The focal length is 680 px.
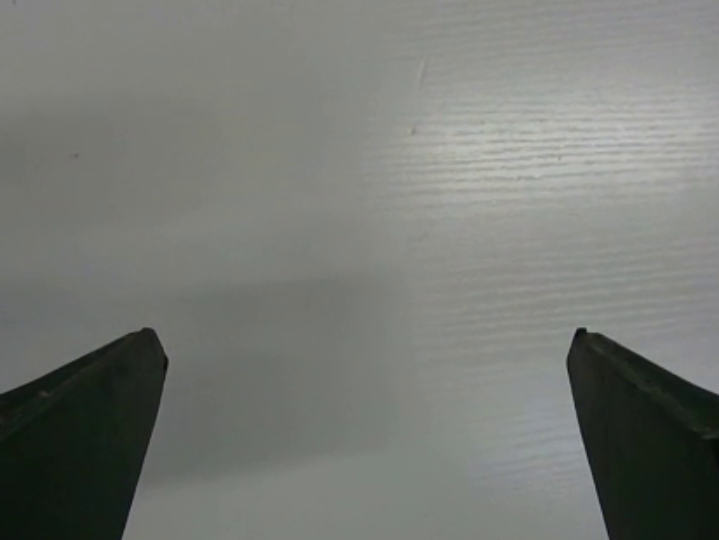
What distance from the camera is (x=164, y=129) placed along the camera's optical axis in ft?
0.789

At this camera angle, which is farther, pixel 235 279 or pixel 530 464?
pixel 530 464

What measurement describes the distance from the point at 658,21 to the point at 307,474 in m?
0.218

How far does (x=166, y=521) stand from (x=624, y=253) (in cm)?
20.4

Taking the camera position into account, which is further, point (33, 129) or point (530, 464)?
point (530, 464)

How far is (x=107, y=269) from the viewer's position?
245mm

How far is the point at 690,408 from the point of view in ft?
0.310

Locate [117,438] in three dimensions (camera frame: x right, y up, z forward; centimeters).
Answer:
(-4.5, -3.1, 13.0)

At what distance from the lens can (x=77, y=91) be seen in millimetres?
236

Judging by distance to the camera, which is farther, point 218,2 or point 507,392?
point 507,392

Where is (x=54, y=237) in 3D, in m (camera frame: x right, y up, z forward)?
(-0.106, 0.011, 0.242)

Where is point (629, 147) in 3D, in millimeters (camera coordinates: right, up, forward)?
(104, 47, 256)

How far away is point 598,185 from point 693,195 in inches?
1.58

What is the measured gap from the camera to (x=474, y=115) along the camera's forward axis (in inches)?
9.82

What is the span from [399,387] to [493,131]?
0.103 meters

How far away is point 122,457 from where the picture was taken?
13.3 centimetres

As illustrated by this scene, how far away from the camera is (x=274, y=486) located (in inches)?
10.36

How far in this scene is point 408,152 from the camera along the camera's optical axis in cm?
24.9

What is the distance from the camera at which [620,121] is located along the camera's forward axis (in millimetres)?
254

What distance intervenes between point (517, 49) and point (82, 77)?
154 millimetres

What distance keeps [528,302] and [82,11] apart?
0.190 m
